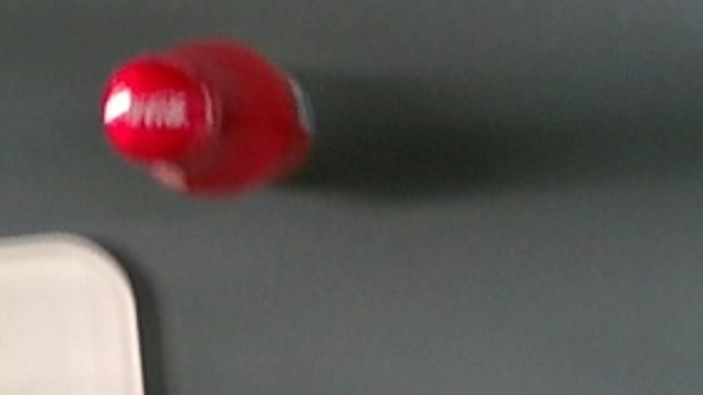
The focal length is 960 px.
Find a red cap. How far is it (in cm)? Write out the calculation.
Position in the image: (157, 105)
Edges: (103, 109), (212, 109)
Size in pixels = 212 - 103 = 109 px
Actual size ~ 2.8 cm
Depth = focal length * actual size / size in pixels = 960 * 2.8 / 109 = 24.7 cm
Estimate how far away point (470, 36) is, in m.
0.412
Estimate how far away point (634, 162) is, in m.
0.403
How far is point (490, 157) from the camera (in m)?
0.408
